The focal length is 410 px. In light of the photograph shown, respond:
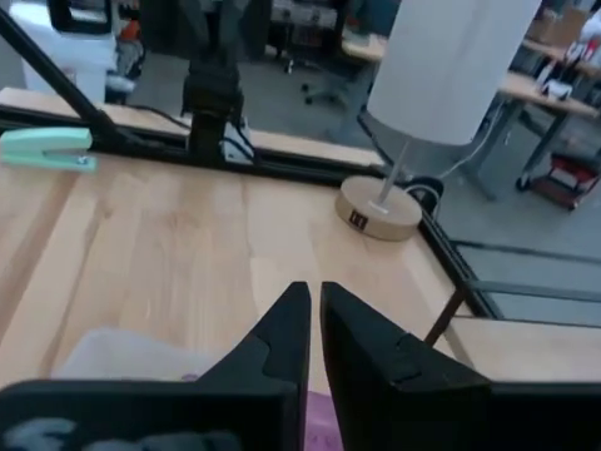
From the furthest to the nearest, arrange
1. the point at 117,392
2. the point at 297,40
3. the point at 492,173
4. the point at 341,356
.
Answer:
the point at 492,173 → the point at 297,40 → the point at 341,356 → the point at 117,392

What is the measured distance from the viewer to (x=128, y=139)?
607 mm

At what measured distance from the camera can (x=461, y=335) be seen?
29.3 cm

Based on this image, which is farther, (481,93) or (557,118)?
(557,118)

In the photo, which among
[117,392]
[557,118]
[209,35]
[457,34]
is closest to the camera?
[117,392]

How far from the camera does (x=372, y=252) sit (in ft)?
1.981

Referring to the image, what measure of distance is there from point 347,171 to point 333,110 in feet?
9.700

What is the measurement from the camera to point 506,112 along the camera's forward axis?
9.969 feet

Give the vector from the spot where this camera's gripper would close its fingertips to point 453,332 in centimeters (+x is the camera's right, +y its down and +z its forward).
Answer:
(10.6, 5.8, 18.7)

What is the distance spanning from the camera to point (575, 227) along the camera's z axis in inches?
119.60

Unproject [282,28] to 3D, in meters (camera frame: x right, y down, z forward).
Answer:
(-0.013, -0.134, 0.275)

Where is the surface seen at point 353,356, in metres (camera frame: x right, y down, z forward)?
(0.010, 0.024, 0.075)

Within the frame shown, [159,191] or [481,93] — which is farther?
[159,191]

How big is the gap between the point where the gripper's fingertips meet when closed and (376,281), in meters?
0.457

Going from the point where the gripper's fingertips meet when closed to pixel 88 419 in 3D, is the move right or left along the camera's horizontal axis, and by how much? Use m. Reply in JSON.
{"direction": "left", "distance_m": 0.022}

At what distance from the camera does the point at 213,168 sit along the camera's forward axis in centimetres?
66.2

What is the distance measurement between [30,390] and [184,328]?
0.391 meters

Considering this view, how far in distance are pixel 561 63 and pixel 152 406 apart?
140.74 inches

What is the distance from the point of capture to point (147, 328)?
388mm

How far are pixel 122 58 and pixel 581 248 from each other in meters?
3.256

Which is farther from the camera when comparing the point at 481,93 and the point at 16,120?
the point at 16,120

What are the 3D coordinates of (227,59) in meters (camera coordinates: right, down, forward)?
(-0.043, -0.097, 0.233)

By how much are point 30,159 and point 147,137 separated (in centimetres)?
17.7

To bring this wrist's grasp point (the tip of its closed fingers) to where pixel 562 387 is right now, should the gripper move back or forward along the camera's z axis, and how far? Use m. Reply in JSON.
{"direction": "back", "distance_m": 0.073}

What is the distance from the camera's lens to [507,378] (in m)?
0.274

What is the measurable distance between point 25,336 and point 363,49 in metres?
2.285

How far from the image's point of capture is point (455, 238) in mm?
2424
